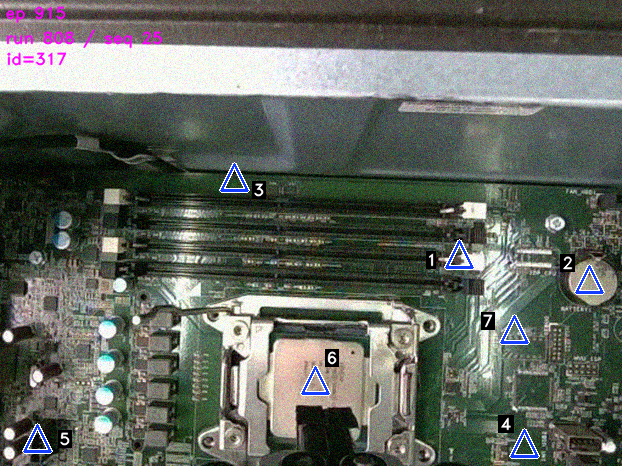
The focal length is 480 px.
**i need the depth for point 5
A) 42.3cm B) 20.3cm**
B

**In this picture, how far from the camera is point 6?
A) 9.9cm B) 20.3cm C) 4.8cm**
B

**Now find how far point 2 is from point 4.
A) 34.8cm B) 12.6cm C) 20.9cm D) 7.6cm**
D

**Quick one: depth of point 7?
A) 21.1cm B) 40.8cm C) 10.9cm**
A

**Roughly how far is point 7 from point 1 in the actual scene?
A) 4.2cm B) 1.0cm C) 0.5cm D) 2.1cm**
A

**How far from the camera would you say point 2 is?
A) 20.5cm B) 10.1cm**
A

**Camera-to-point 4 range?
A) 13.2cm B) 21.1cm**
B

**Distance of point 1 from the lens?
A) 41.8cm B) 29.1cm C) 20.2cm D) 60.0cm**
C

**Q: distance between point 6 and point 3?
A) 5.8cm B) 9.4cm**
B

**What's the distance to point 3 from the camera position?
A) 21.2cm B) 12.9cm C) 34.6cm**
A

